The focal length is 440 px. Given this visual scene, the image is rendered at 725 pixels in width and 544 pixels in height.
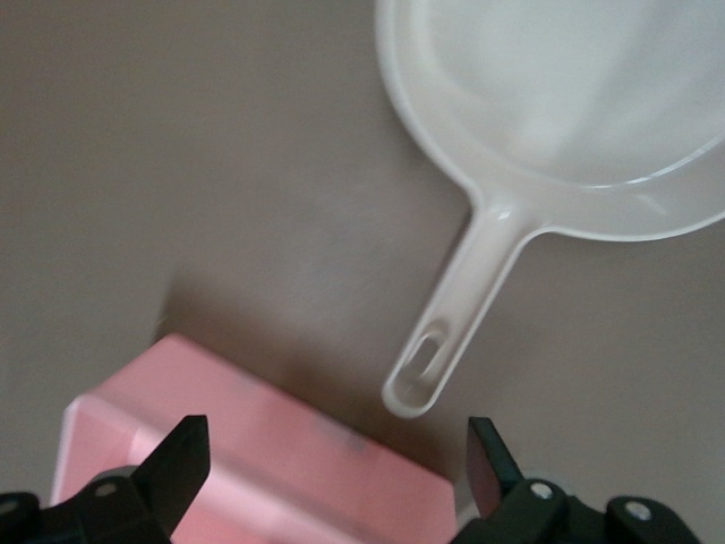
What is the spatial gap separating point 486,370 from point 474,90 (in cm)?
20.2

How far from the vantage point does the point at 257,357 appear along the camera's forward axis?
378 millimetres

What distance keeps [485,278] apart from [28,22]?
1.150 feet

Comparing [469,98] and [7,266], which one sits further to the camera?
[7,266]

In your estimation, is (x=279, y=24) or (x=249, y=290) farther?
(x=249, y=290)

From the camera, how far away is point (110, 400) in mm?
315

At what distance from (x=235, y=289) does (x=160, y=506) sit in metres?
0.247

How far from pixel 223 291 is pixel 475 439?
0.267 metres

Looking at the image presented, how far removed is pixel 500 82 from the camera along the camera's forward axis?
0.252 metres

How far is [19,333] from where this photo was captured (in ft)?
1.391

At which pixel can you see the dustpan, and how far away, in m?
[566, 91], 0.248 m

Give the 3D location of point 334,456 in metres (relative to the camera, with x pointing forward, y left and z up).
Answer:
(0.371, 0.027, -0.152)

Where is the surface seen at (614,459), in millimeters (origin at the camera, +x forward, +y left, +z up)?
(351, -200, -147)

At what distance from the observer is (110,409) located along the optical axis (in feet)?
1.018

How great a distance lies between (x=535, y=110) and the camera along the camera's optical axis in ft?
0.833

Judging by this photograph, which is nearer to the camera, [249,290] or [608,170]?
[608,170]

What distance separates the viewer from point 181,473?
0.130 metres

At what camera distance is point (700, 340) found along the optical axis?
11.74 inches
